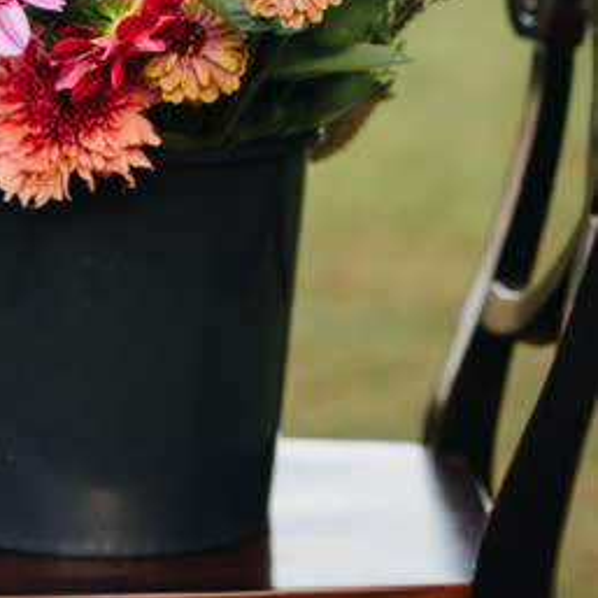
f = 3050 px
- How far away from the viewer does the spot at <208, 324> sit?
- Approx. 6.1 ft.
- How far does the camera sit from the chair seat?
- Approx. 6.1 ft.
- In this picture, how far from the camera is the black bucket?
- Approx. 6.0 ft.
- The black bucket at <108, 352> is how far from the chair seat at <278, 575>?
- Approx. 0.6 ft.
- How far back from the lens is the green leaf at <331, 59>?
- Approx. 5.9 ft.
